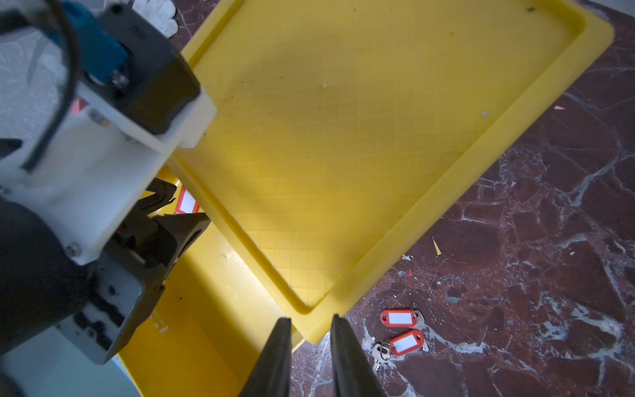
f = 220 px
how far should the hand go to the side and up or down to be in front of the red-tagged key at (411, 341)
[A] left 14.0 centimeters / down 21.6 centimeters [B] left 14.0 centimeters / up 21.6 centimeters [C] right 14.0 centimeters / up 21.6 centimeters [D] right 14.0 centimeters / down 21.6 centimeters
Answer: D
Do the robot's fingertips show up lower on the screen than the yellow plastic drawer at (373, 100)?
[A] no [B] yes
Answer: B
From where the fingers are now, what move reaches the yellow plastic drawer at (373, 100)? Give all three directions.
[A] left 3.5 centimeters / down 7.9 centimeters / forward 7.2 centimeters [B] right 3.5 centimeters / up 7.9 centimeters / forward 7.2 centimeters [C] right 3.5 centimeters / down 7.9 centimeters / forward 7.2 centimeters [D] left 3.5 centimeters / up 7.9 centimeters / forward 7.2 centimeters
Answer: B
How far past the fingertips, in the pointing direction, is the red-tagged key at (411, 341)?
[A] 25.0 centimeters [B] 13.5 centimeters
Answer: B
